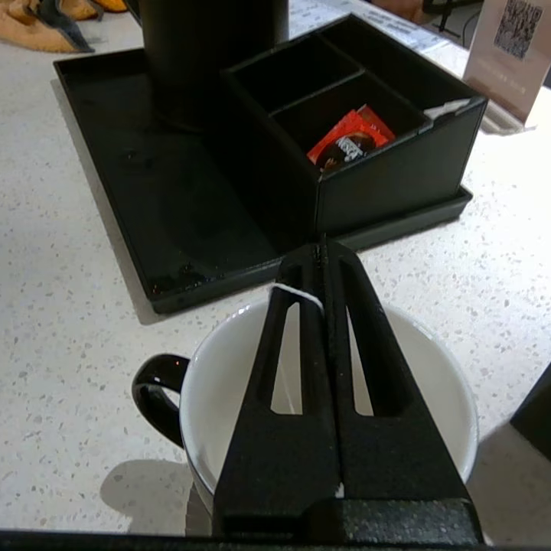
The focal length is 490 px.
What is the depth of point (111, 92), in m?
0.503
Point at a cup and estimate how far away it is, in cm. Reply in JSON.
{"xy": [210, 377], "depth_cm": 16.0}
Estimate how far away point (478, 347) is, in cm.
28.5
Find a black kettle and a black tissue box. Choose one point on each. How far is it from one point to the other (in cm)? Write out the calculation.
Black kettle: at (203, 35), depth ≈ 38.3 cm
Black tissue box: at (343, 70), depth ≈ 37.3 cm
Difference in the image plane ≈ 11.2 cm
Depth difference = 38.3 − 37.3 = 1.0 cm
Total distance = √(difference in the image plane² + depth difference²) = √(11.2² + 1.0²) = 11.2 cm
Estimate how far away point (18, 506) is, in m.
0.214
